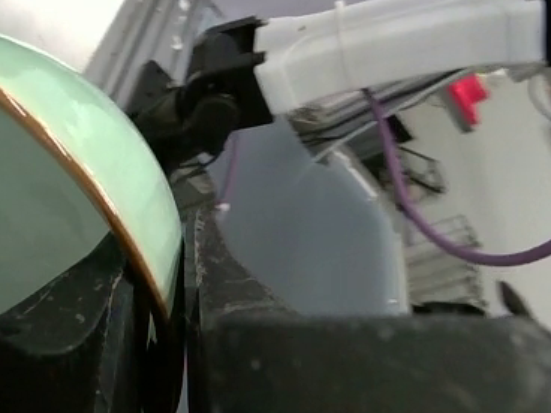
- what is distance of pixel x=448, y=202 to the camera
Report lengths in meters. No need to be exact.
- ~2.30 meters
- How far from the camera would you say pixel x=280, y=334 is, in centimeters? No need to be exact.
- ~3 centimeters
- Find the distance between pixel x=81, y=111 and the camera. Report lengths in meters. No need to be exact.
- ~0.11 meters
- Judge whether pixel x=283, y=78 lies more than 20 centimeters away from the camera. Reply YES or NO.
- YES
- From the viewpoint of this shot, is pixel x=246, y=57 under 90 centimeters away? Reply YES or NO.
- YES
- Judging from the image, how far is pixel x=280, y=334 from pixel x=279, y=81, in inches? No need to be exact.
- ~16 inches
